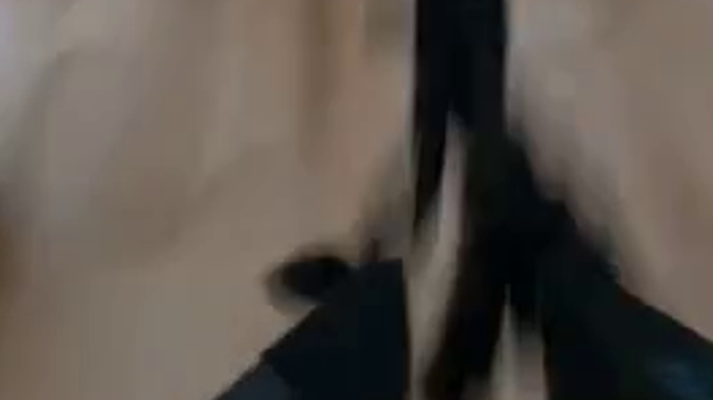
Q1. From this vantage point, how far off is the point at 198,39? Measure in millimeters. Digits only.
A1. 453

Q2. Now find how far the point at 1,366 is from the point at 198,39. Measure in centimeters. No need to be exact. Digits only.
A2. 20

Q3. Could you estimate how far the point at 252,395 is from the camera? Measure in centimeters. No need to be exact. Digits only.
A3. 7

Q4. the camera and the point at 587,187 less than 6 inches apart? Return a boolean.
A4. false

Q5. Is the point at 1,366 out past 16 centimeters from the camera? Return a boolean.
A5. true

